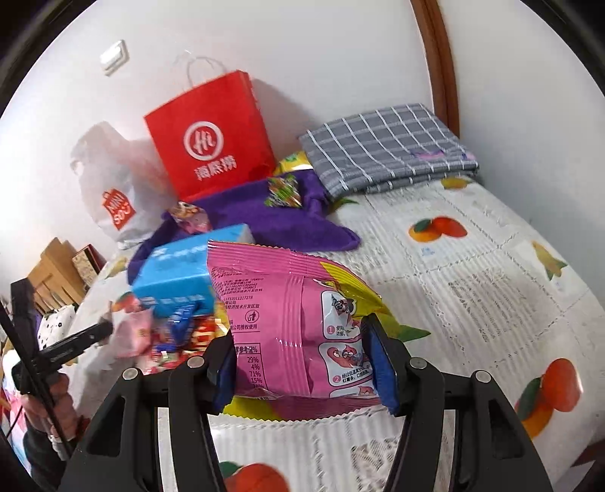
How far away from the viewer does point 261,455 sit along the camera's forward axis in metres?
0.122

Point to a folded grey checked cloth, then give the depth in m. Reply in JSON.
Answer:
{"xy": [385, 151], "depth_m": 0.411}

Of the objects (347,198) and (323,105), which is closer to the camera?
(347,198)

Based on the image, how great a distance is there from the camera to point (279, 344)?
0.085 m

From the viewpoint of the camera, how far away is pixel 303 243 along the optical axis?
28.5cm

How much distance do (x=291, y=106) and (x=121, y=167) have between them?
0.414m

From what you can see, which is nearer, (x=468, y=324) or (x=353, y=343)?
(x=353, y=343)

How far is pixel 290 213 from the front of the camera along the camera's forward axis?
1.211 feet

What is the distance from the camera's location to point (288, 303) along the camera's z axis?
0.093 m

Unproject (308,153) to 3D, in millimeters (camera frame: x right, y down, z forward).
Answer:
(3, -209, 435)

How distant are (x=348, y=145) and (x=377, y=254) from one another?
11.30 inches

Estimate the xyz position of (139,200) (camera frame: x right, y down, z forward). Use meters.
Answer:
(-0.376, -0.129, 0.413)

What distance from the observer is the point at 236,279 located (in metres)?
0.105

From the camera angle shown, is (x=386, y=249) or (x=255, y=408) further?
(x=386, y=249)

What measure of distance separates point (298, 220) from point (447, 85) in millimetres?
549

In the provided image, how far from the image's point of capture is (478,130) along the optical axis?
383mm

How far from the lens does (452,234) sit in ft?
0.819

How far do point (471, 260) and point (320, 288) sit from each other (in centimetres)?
20.8
